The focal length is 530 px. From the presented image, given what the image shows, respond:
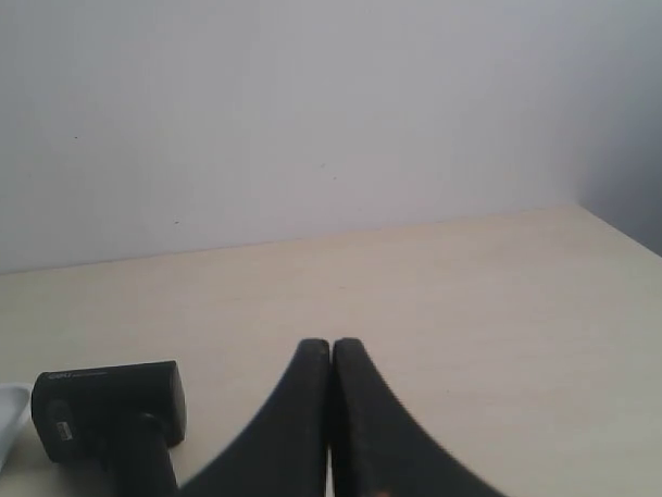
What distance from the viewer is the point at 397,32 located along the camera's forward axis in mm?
604

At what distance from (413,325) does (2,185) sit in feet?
1.665

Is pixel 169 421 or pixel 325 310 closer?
pixel 169 421

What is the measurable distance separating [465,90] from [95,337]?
49.9 cm

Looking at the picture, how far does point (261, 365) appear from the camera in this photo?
0.481 m

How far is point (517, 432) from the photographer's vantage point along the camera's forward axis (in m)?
0.392

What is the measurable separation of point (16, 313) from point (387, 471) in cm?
63.8

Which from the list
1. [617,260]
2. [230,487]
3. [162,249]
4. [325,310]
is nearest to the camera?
[230,487]

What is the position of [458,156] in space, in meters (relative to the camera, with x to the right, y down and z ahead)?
(0.163, -0.119, 0.686)

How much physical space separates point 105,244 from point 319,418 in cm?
67.0

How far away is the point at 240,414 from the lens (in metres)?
0.428

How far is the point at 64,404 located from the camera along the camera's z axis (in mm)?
370

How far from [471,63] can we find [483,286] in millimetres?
265

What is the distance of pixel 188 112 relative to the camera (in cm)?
62.2

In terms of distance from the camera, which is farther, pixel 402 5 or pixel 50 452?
pixel 402 5

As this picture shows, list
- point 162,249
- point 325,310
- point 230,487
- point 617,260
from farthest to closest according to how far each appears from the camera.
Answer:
point 162,249 > point 617,260 > point 325,310 > point 230,487

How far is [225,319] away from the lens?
556mm

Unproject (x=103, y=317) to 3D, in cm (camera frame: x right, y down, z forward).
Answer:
(-24.3, 7.3, 57.8)

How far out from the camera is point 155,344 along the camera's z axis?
1.722 feet

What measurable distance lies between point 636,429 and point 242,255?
1.517 feet

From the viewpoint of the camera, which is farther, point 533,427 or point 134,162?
point 134,162

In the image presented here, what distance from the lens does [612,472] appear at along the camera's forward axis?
0.356 m

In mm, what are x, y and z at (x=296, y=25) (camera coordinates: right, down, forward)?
(-39, -248, 590)
